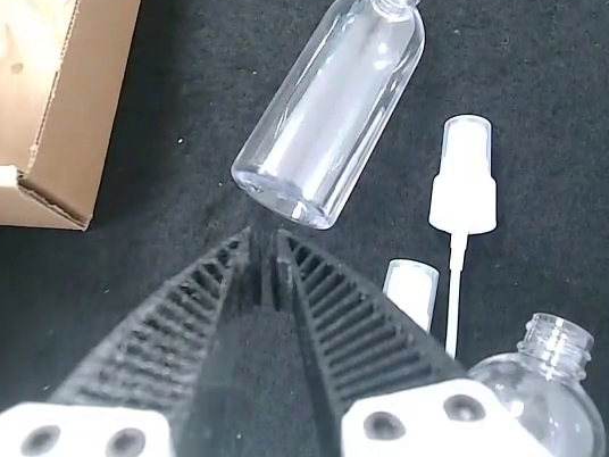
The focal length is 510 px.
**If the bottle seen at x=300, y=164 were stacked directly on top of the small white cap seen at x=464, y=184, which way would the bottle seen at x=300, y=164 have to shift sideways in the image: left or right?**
right

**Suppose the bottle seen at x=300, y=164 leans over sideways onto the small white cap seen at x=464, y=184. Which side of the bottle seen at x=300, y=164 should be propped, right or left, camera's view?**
right

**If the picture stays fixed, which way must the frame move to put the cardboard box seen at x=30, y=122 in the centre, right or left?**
left

